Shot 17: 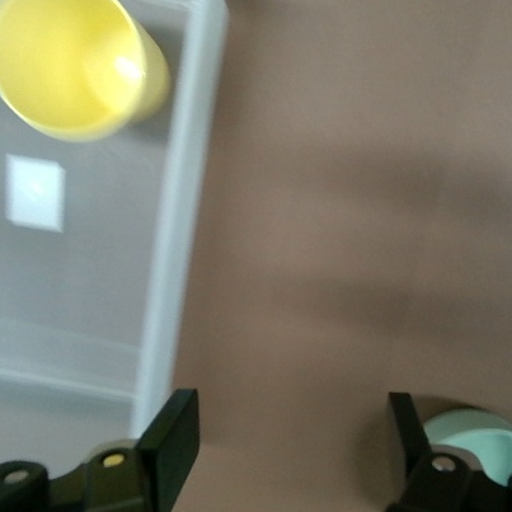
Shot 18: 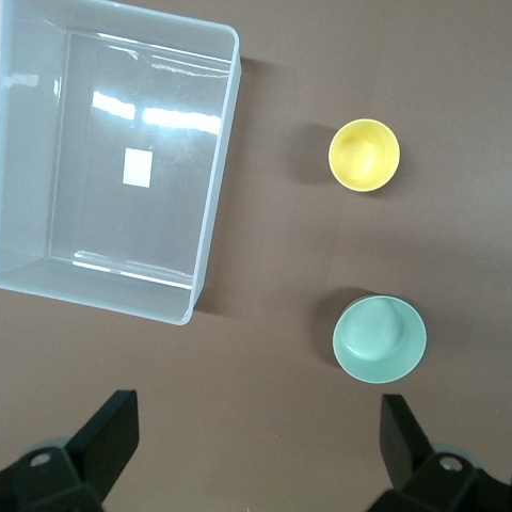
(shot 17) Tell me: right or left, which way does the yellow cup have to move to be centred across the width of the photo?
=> right
